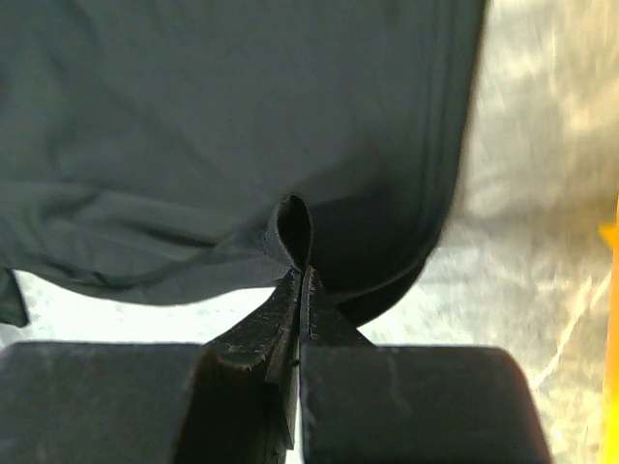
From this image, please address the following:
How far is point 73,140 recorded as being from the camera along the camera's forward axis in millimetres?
260

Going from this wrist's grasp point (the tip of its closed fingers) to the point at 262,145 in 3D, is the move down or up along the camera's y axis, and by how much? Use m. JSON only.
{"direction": "up", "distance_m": 0.063}

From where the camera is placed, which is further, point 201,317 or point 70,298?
point 70,298

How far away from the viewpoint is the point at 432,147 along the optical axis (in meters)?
0.166

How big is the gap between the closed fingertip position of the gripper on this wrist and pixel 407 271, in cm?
6.2

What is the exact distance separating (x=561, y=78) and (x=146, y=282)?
0.276 meters

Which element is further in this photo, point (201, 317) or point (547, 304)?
point (201, 317)

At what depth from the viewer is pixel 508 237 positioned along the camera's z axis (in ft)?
0.546

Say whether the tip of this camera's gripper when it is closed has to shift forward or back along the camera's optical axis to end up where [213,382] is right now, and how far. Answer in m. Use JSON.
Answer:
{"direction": "back", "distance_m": 0.111}

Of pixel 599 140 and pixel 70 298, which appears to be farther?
pixel 70 298

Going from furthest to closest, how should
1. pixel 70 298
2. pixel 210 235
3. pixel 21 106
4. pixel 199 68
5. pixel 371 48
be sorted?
pixel 70 298 > pixel 21 106 > pixel 210 235 > pixel 199 68 > pixel 371 48

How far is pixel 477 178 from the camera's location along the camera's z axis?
0.536 ft

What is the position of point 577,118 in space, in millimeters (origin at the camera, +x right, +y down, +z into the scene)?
(98, -42, 141)

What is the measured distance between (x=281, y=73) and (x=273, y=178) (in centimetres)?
5.2

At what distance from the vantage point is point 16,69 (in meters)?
0.258

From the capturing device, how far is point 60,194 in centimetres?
28.5

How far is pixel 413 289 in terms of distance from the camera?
0.195m

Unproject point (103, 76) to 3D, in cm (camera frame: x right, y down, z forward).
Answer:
(-13.1, -9.4, 23.0)

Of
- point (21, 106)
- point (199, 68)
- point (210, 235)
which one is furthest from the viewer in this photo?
point (21, 106)

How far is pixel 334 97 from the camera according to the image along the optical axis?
17.5cm

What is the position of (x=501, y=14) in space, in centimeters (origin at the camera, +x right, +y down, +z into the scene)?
(6.9, -8.0, 14.0)

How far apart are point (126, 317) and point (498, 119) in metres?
0.306

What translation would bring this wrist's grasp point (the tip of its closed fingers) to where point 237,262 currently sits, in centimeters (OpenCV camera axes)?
(-4.3, 0.1, 7.9)

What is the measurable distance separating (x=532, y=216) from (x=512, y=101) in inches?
1.89

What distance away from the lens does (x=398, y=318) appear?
20.3cm

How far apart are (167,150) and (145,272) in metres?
0.100

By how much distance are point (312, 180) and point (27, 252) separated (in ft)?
0.967
